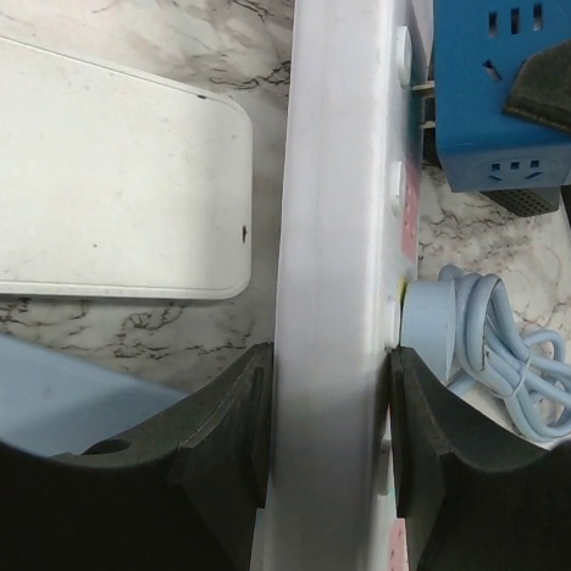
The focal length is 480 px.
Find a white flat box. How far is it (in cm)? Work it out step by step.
Location: (94, 171)
Opposite edges: (102, 296), (106, 67)
Apparent size = sqrt((106 - 102)^2 + (296 - 67)^2) = 229 px
Real size: about 6.7 cm
Distance = focal length * real size / apparent size = 480 * 6.7 / 229 = 14.0 cm
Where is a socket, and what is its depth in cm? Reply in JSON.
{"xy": [331, 244], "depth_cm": 12.9}
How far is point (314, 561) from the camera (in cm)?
13.0
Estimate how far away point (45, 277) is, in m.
0.13
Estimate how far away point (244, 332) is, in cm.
18.6
